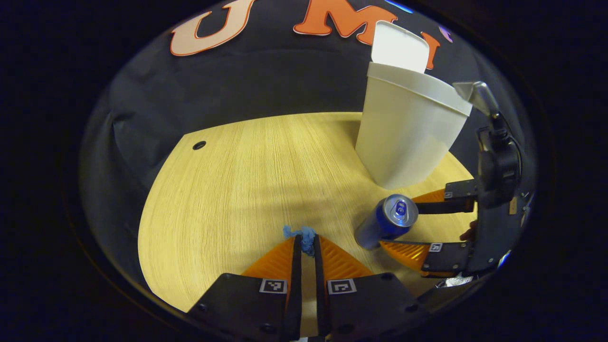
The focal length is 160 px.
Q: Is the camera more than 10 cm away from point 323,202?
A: Yep
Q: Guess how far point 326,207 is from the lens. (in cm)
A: 25.8 cm
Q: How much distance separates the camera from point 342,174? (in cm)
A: 31.6 cm
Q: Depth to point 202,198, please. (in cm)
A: 27.4 cm
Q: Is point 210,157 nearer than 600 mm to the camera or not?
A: Yep
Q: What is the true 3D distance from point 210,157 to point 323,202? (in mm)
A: 332 mm
